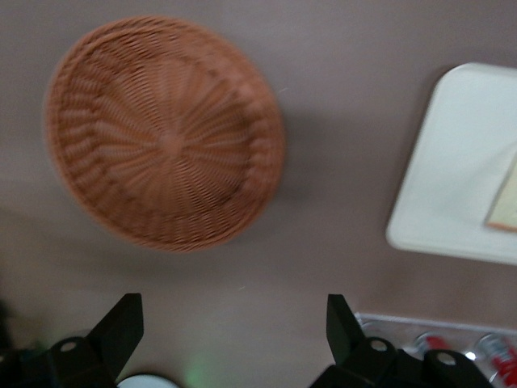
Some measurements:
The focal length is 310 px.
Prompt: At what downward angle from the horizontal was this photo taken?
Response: around 67°

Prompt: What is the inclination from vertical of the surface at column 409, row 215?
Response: around 88°

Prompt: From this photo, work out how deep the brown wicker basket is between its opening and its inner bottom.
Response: around 1.8 inches

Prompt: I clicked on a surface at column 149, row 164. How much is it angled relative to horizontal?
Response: around 3°

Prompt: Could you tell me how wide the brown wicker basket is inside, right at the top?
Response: around 10.8 inches

